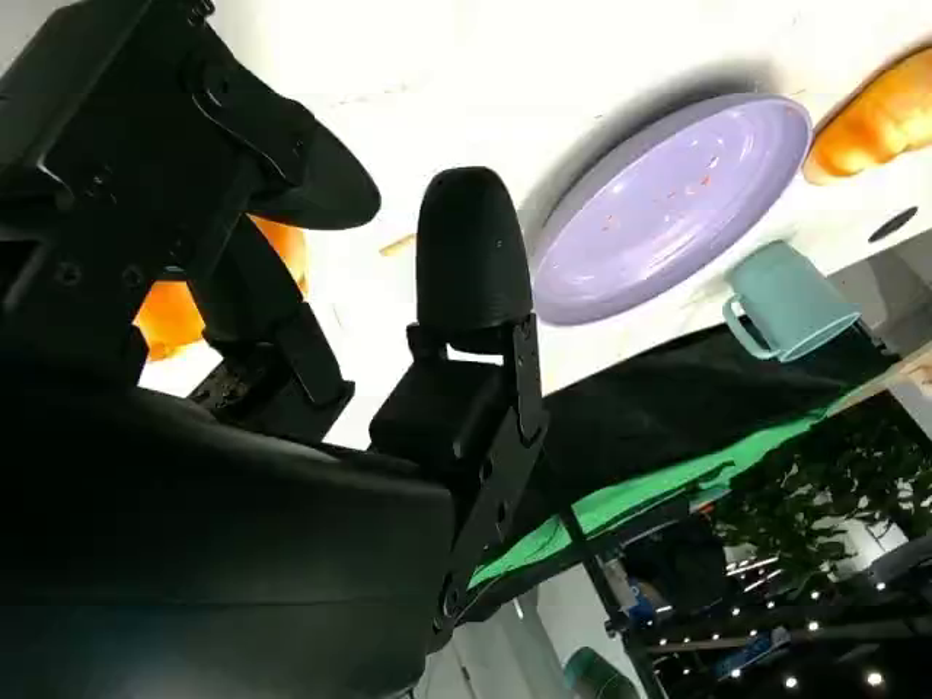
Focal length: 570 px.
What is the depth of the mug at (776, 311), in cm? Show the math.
Physical span ≈ 9.2 cm
Edge pixels: (743, 345), (817, 271)
Span in the image = √((817 − 743)² + (345 − 271)²) = 105 px
Depth = focal length × physical span ÷ span in the image = 570 × 9.2 ÷ 105 = 49.9 cm
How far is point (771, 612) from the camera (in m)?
5.397
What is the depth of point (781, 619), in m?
5.353
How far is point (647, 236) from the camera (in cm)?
40.1
